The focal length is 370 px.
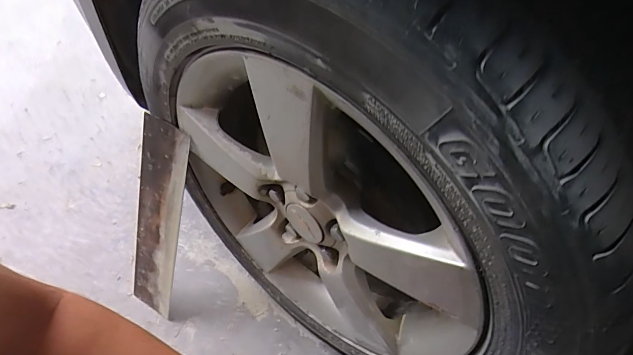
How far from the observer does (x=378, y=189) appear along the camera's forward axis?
41.0 cm

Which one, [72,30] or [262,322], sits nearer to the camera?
[262,322]

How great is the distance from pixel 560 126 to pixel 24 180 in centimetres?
101.8

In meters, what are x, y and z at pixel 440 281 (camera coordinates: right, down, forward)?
(0.109, 0.091, 0.325)

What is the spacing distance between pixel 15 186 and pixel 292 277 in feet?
2.211

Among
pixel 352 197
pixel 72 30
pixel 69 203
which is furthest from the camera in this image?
pixel 72 30

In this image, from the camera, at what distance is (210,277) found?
2.375 feet

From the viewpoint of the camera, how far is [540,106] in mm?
201

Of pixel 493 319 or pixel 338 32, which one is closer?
pixel 338 32

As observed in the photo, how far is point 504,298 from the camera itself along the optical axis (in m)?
0.275

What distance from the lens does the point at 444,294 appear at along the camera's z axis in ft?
1.092

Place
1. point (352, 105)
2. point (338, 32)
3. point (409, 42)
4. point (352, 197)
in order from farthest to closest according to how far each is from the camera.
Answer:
point (352, 197) → point (352, 105) → point (338, 32) → point (409, 42)

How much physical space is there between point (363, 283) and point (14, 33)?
4.667 ft

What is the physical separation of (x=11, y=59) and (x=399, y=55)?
4.433ft

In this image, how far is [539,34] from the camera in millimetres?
204

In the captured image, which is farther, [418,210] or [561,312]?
[418,210]

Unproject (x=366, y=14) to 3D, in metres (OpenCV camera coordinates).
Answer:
(0.030, -0.097, 0.221)

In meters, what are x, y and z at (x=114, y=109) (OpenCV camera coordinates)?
(-0.546, -0.183, 1.002)

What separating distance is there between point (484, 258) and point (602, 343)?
95 millimetres

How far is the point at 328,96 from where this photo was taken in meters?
0.286

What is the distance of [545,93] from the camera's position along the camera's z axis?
0.202 metres

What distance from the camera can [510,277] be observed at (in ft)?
0.846
